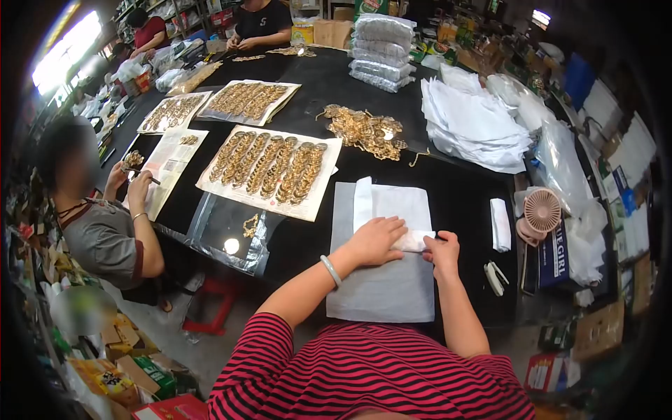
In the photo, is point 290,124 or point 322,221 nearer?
point 322,221

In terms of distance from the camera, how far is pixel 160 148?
0.640 metres

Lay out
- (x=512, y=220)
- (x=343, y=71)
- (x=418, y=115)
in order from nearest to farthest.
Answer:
1. (x=512, y=220)
2. (x=418, y=115)
3. (x=343, y=71)

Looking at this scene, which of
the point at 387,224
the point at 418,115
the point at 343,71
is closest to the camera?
the point at 387,224

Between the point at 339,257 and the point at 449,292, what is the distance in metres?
0.237

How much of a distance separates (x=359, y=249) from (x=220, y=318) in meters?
0.979

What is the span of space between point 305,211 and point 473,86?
1036mm

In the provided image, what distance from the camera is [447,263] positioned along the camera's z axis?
0.383 metres

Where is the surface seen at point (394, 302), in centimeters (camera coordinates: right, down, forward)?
(13.2, 20.3, 43.1)

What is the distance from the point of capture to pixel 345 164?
590mm

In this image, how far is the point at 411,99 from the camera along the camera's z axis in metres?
0.790

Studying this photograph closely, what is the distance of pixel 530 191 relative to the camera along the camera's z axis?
449 millimetres

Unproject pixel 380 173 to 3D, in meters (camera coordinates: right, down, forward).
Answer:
(0.127, -0.105, 0.595)

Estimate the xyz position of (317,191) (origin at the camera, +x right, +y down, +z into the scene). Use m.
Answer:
(-0.044, -0.048, 0.551)

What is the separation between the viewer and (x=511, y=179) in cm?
59.4

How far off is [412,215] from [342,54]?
2.993 feet

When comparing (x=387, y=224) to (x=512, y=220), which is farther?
(x=512, y=220)

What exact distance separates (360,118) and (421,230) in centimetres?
41.5

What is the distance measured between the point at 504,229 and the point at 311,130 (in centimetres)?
67.8

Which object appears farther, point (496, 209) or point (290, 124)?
point (290, 124)

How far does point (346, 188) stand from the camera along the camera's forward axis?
564 millimetres

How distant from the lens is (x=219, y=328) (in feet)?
3.086

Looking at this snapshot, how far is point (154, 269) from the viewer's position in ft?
1.311
